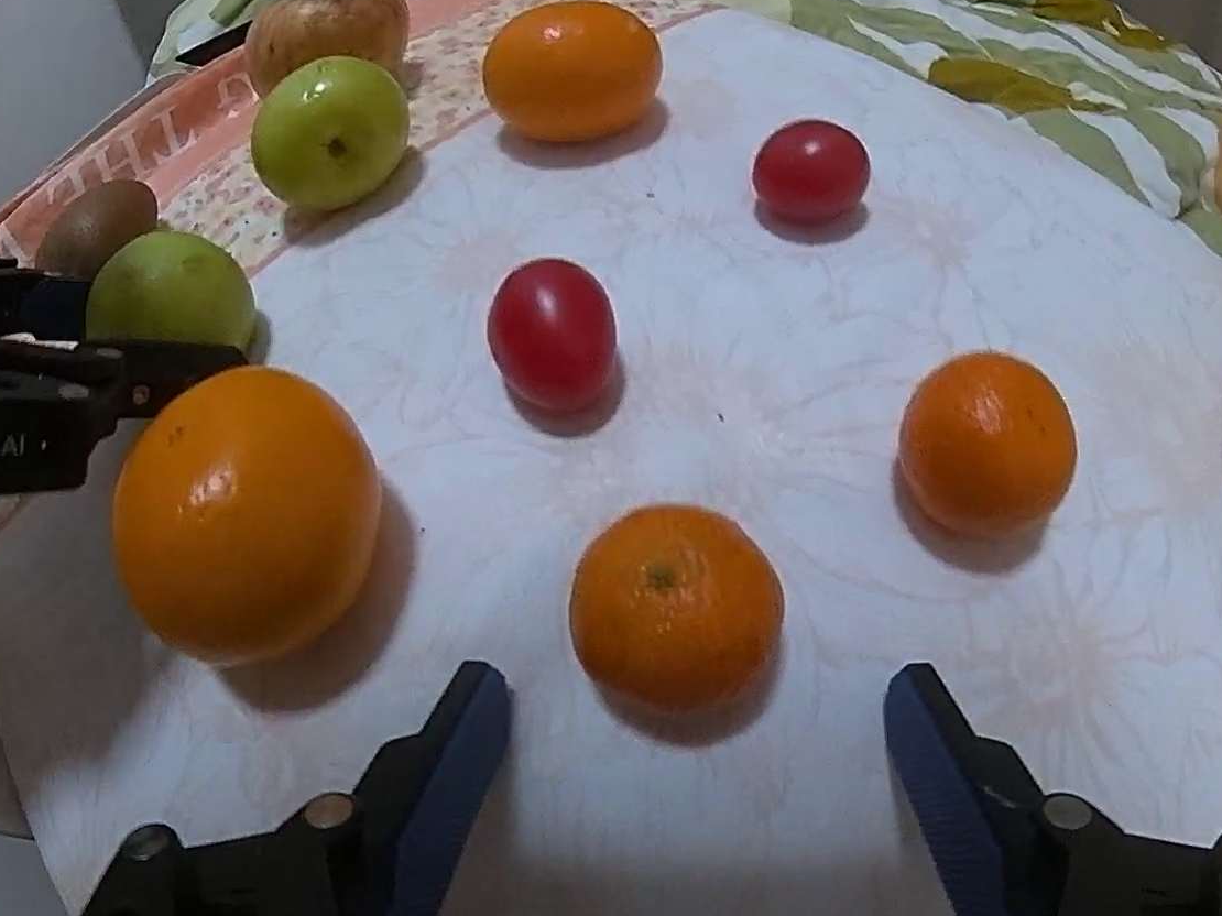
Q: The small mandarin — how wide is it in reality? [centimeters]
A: In reality, the small mandarin is 3.4 cm wide.
